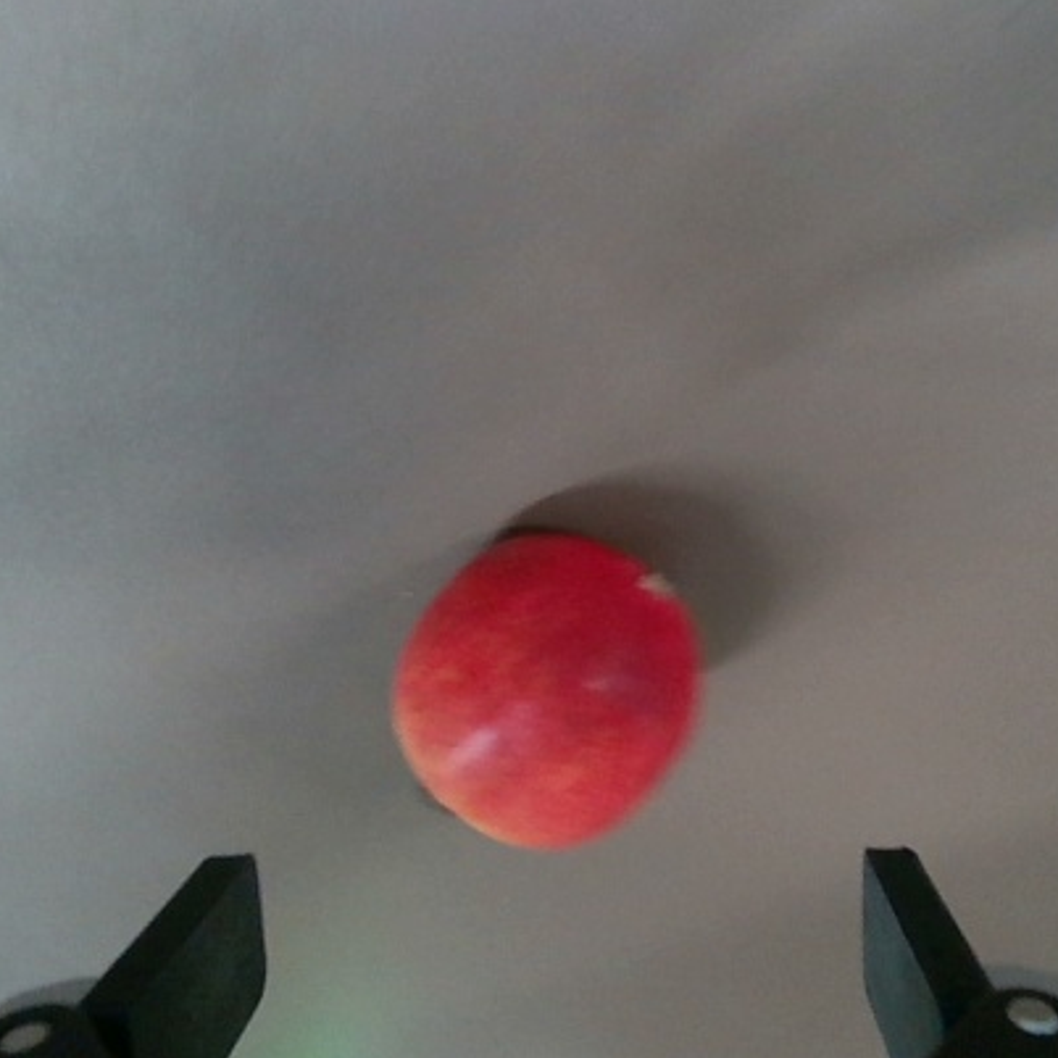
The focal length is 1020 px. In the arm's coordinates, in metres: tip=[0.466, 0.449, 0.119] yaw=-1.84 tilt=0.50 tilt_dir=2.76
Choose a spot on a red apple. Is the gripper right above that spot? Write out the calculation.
Red apple: at (551, 667)
Spot straight below the gripper: (609, 457)
Error right in the image ≈ -0.011 m
Error up in the image ≈ -0.024 m
Image right, in the arm's axes = (cos(yaw), sin(yaw)) = (cos(-1.84), sin(-1.84)) = (-0.266, -0.964)
Image up, in the arm's axes = (-sin(yaw), cos(yaw)) = (0.964, -0.266)
Move = error right × image right + error up × image up = -0.011 × (-0.266, -0.964) + (-0.024) × (0.964, -0.266) = (-0.020, 0.017) m
Goal = tip + move = (0.466, 0.449) + (-0.020, 0.017) = (0.446, 0.466) m
Length of the move = √((-0.020)² + 0.017²) = 0.026 m
Lined up (within 0.02 m)? 0.026 ≥ 0.02, so no
